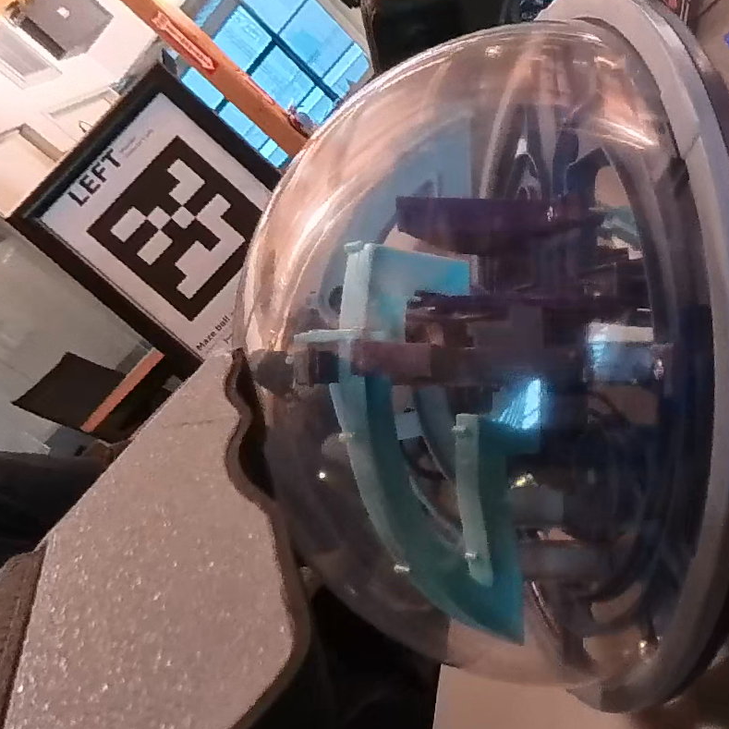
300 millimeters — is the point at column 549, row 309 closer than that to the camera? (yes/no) Yes
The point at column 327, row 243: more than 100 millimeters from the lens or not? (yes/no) Yes
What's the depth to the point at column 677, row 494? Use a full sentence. The scene depth at the point at column 677, row 494 is 102 millimeters.
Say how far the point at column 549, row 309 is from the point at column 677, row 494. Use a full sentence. Going straight from the point at column 549, row 309 to the point at column 677, row 494 covers 35 millimeters.
